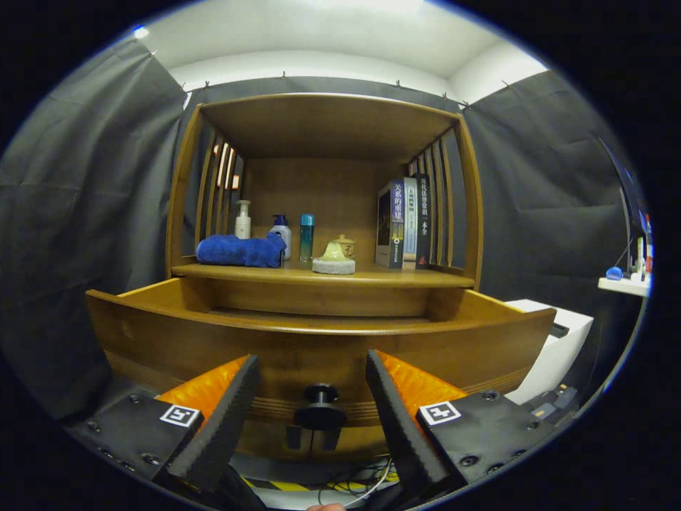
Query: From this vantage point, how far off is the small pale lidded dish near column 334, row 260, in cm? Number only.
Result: 40
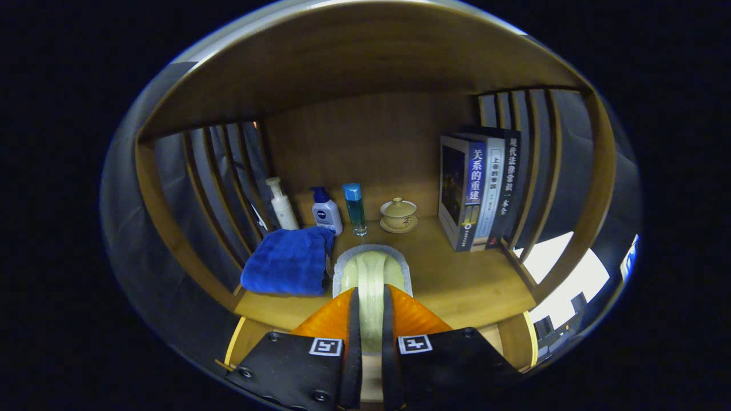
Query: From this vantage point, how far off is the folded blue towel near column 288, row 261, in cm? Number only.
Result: 31
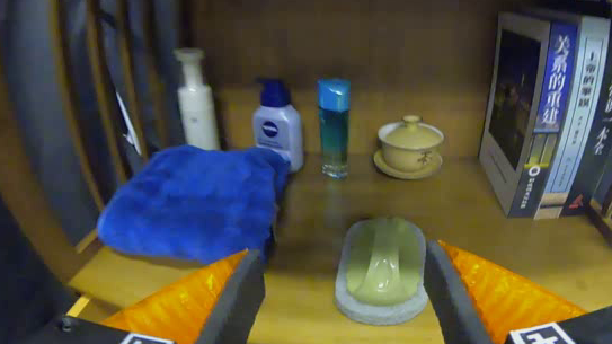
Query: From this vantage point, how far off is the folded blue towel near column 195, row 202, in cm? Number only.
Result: 35
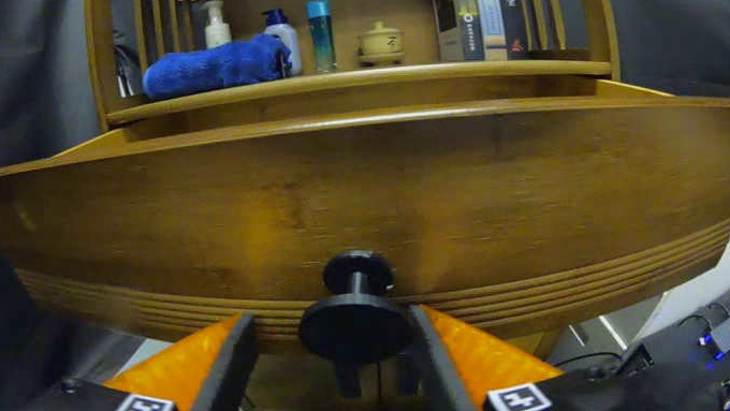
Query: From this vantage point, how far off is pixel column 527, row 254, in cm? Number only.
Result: 15
